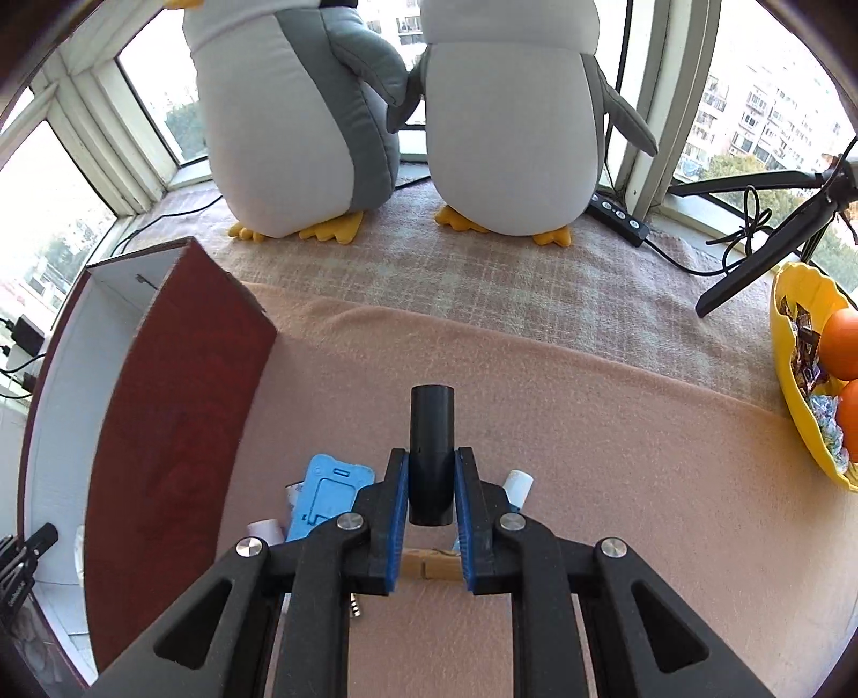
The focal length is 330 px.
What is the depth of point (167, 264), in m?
0.144
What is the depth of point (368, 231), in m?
0.251
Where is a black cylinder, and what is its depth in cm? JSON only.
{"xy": [433, 451], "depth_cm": 11.5}
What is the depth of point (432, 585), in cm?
14.8
